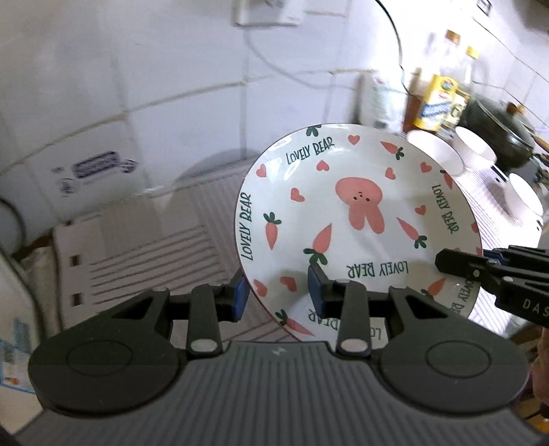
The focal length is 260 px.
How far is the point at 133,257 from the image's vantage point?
266 mm

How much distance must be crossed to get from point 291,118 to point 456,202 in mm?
276

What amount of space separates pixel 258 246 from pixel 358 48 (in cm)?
36.4

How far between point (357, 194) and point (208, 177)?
0.232m

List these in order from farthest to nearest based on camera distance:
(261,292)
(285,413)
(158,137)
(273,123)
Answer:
(273,123) > (158,137) > (261,292) > (285,413)

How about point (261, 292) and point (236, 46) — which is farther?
point (236, 46)

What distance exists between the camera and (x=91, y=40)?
157mm

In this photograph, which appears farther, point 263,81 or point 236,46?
point 263,81

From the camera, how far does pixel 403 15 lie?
1.002 feet

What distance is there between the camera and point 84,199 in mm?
279

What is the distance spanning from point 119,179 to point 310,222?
0.860 ft

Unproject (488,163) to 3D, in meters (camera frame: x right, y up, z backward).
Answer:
(0.434, 0.106, -0.386)

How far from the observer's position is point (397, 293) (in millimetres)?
85

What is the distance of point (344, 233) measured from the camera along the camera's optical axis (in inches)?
7.37

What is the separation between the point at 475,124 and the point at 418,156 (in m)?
0.599

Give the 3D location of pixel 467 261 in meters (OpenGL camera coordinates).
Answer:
(0.142, -0.035, -0.149)

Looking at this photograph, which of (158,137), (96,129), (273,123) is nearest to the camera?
(96,129)

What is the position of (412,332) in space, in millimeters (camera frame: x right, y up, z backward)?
(39, -34, -61)

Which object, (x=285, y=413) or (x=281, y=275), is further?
(x=281, y=275)

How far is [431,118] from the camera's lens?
44.1cm

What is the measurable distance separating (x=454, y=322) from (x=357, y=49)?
40.9 cm

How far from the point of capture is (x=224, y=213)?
0.321 meters

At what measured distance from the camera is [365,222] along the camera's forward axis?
19.3 centimetres
